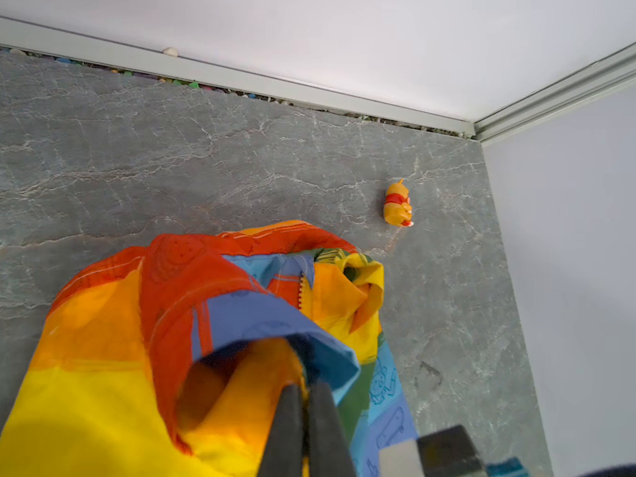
Q1. Depth-wise, the surface at 612,39 or the surface at 329,434: which comes first?
A1. The surface at 329,434

Q2. Is the orange bear toy at 399,204 or is the surface at 271,24 the farther one from the camera?
A2. The orange bear toy at 399,204

Q3. Say the depth of the surface at 603,313. Report lengths in cm.
A3. 46.4 cm

